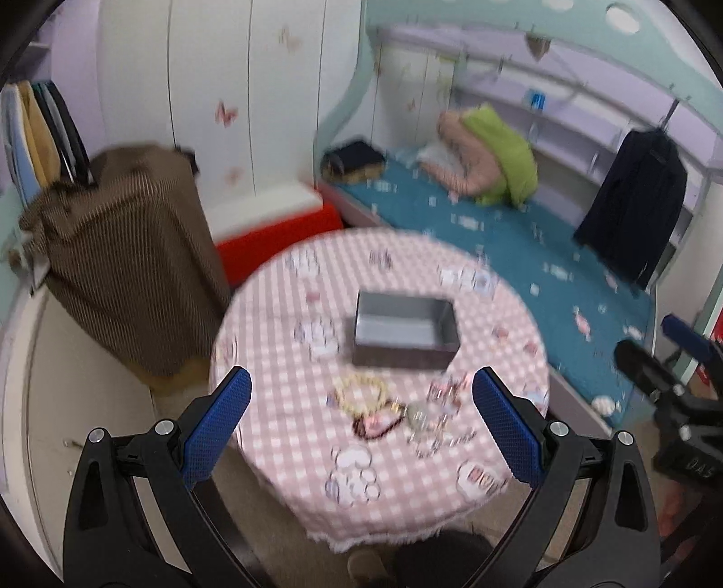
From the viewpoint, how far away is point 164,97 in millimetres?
777

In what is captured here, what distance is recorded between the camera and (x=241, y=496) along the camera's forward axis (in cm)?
73.6

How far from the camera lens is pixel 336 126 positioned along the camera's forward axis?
1419 millimetres

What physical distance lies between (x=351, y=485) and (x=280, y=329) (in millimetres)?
257

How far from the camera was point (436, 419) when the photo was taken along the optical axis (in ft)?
1.100

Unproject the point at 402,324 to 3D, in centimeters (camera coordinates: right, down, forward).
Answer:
(6.6, 5.4, 44.6)

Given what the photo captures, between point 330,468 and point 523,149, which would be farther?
point 523,149

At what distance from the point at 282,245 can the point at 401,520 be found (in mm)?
1278

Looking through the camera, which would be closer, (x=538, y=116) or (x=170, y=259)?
(x=170, y=259)

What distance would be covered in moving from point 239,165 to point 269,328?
1212 millimetres

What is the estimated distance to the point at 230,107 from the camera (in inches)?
40.31

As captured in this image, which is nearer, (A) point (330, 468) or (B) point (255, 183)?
(A) point (330, 468)

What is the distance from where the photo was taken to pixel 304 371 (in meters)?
0.377

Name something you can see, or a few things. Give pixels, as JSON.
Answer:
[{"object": "cream bracelet", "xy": [361, 392]}]

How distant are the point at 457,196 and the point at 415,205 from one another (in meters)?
0.323

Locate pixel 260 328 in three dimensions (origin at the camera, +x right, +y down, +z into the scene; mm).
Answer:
(-164, 60, 424)

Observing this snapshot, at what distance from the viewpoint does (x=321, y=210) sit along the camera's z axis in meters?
1.373

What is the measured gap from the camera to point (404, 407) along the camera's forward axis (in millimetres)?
347
